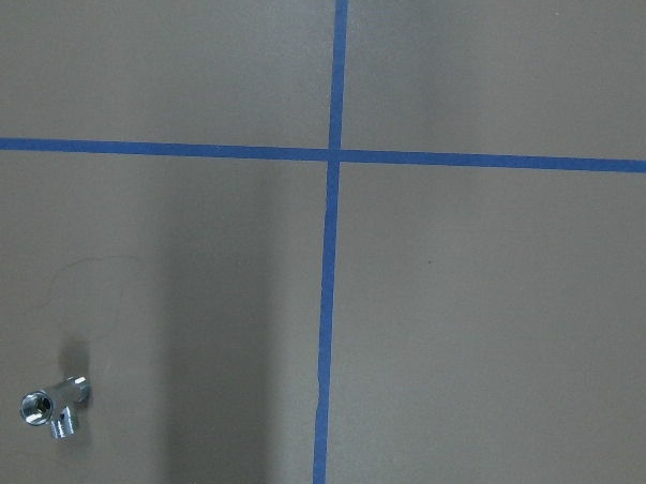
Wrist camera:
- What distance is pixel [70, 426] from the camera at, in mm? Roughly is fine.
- Approximately 371 millimeters
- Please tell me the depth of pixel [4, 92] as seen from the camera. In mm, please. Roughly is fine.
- Approximately 416 millimeters
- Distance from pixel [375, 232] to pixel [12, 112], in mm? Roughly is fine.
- Approximately 320 millimeters
